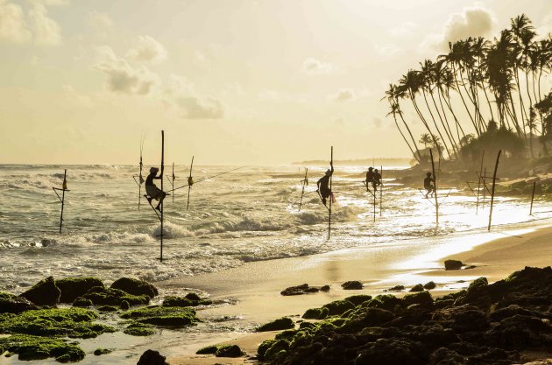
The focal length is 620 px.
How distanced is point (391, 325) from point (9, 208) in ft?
139

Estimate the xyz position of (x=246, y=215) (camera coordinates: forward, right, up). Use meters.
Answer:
(39.34, -1.87, -2.12)

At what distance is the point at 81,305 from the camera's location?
15.4m

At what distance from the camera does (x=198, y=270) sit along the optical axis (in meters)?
21.4

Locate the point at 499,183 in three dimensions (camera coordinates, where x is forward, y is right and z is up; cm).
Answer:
(7538, 2733, -11)

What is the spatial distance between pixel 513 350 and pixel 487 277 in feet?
26.5

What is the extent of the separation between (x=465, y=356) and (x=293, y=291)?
28.2ft

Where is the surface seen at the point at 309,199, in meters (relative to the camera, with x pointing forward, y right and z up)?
(59.22, 3.23, -1.60)

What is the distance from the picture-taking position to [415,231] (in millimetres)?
31125

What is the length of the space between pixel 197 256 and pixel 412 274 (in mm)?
9246

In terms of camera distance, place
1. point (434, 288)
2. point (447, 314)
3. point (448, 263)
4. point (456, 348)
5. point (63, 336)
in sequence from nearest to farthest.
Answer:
point (456, 348)
point (447, 314)
point (63, 336)
point (434, 288)
point (448, 263)

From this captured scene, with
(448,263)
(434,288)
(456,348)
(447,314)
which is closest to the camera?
(456,348)

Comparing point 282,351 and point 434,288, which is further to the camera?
point 434,288

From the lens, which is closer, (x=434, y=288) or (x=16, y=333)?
(x=16, y=333)

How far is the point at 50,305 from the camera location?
604 inches

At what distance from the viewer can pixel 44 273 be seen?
20.6 m

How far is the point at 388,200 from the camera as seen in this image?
5819cm

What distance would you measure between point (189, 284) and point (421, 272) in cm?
706

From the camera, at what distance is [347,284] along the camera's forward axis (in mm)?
16516

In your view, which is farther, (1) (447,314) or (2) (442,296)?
(2) (442,296)

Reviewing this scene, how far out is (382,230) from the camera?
32.3 m

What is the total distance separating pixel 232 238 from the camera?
100 ft

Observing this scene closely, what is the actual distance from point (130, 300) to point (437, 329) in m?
9.39
